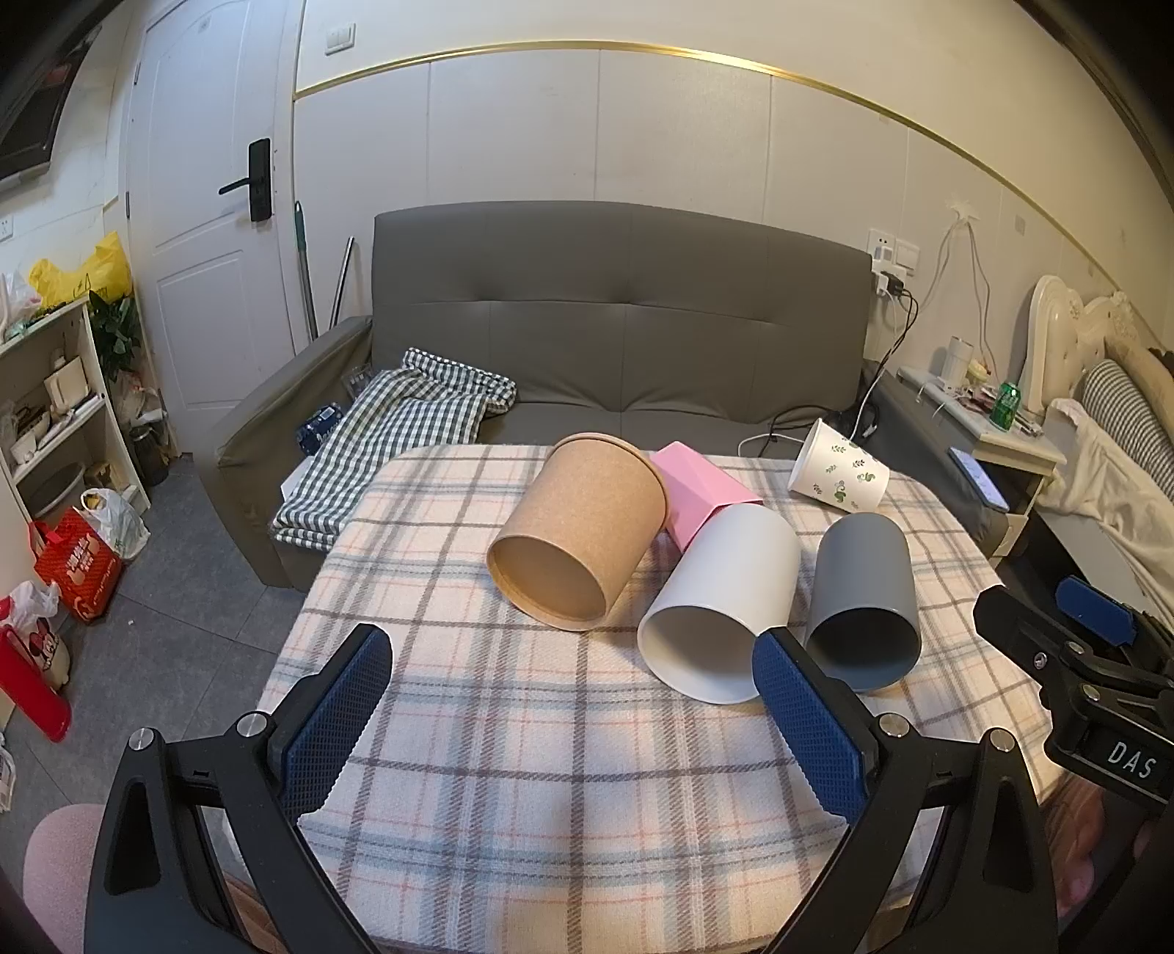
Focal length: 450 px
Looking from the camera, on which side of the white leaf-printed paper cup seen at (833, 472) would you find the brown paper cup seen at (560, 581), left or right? left
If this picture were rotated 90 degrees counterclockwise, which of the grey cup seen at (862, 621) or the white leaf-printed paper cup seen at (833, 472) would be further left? the white leaf-printed paper cup
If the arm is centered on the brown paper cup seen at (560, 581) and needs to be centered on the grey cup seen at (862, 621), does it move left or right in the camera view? right
